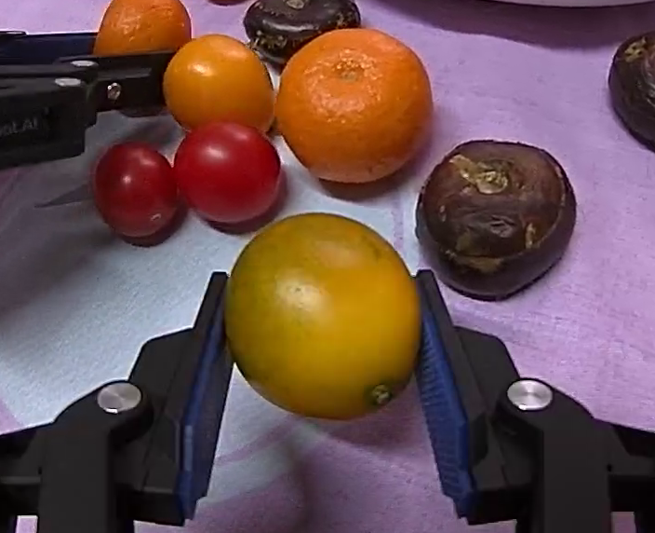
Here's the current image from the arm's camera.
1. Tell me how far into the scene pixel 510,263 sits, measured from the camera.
5.2 inches
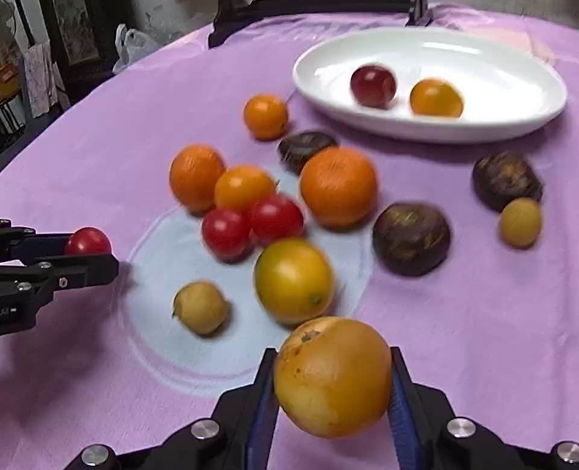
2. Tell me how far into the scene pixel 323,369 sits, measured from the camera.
3.6 inches
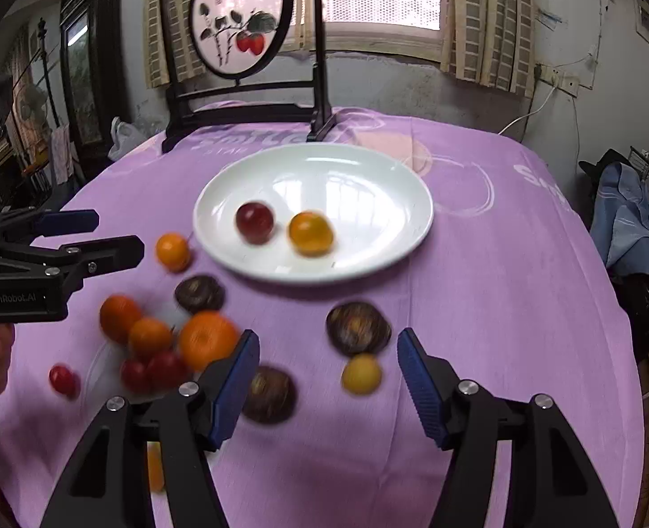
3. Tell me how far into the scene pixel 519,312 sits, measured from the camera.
7.7 inches
